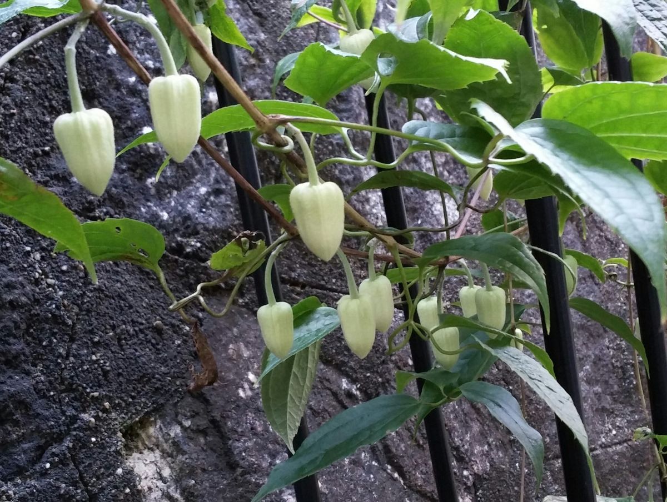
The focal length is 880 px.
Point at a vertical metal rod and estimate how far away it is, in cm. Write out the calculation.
Position in the image: (416, 341)
Endpoints: (372, 94), (449, 501)
Size in pixels = sqrt((449 - 372)**2 + (501 - 94)**2) = 414 px
Actual size ~ 18.0 cm
Depth = focal length * actual size / size in pixels = 880 * 18.0 / 414 = 38.3 cm
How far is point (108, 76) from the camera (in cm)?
46.7
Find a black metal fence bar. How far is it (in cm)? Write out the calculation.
Position in the image: (561, 322)
Endpoints: (524, 10), (581, 498)
Size in pixels = sqrt((581 - 524)**2 + (498 - 10)**2) = 491 px
Actual size ~ 18.4 cm
Depth = focal length * actual size / size in pixels = 880 * 18.4 / 491 = 33.0 cm
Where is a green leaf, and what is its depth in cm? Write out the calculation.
Position in the image: (247, 123)
Endpoints: (117, 155), (334, 115)
Size in pixels = sqrt((334 - 117)**2 + (155 - 115)**2) = 221 px
Actual size ~ 7.3 cm
Depth = focal length * actual size / size in pixels = 880 * 7.3 / 221 = 29.1 cm
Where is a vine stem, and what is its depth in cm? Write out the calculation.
Position in the image: (73, 67)
Endpoints: (74, 112), (77, 24)
Size in pixels = sqrt((77 - 74)**2 + (112 - 24)**2) = 88 px
Actual size ~ 2.4 cm
Depth = focal length * actual size / size in pixels = 880 * 2.4 / 88 = 24.0 cm
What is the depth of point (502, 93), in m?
0.283
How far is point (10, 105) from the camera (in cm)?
43.3
